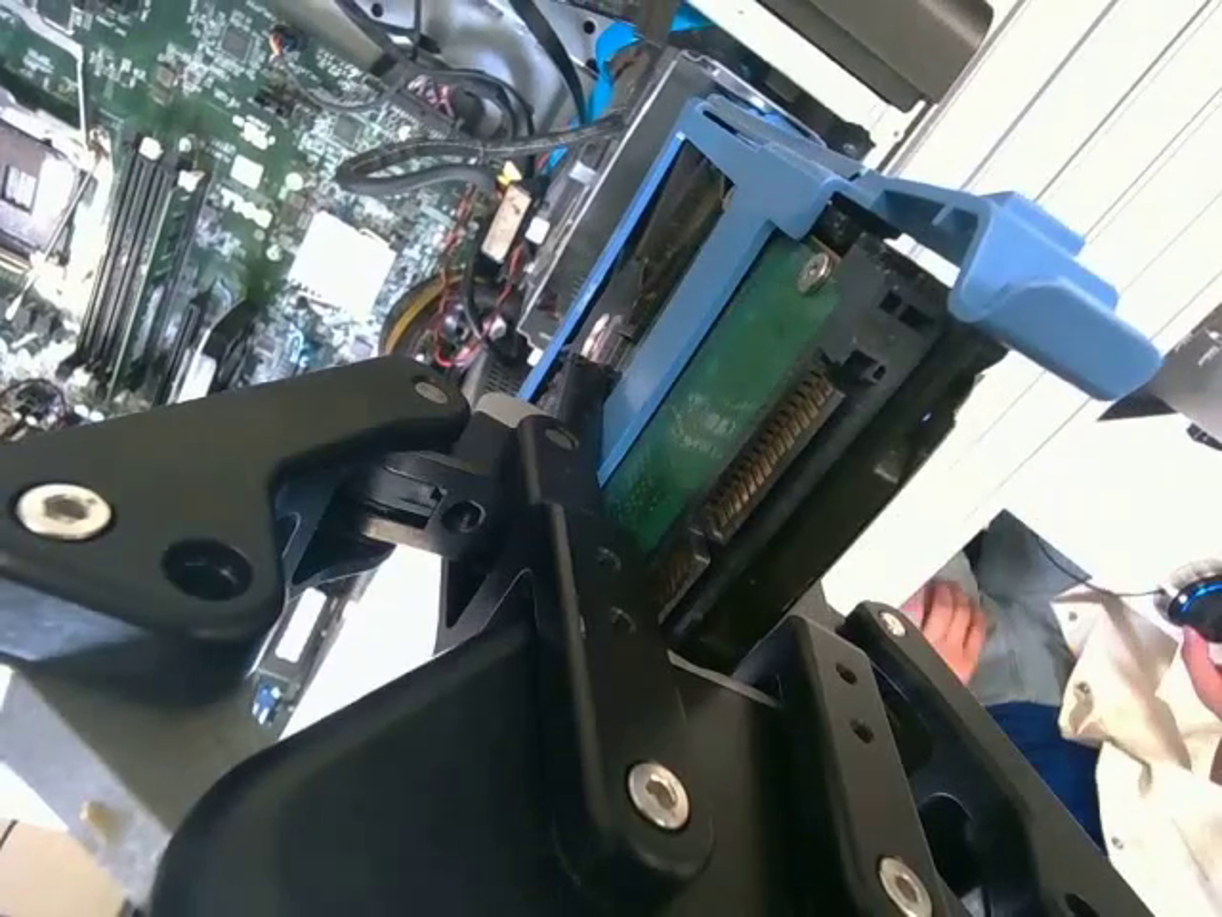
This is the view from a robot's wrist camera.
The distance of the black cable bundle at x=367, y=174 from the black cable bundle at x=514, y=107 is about 0.160 metres.
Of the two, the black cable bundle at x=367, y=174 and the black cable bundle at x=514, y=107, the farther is the black cable bundle at x=514, y=107.
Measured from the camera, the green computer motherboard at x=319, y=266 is 0.403 metres away.
